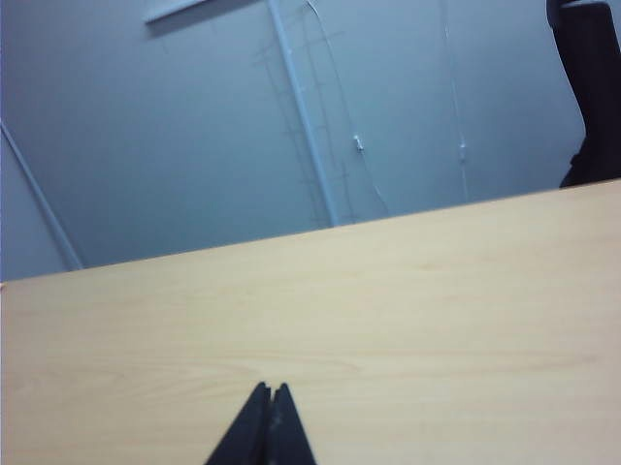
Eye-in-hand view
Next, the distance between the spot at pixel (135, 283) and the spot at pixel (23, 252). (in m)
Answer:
Around 2.061 m.
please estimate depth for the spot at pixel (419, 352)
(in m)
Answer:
About 0.427 m.
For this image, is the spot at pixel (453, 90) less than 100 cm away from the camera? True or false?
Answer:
false
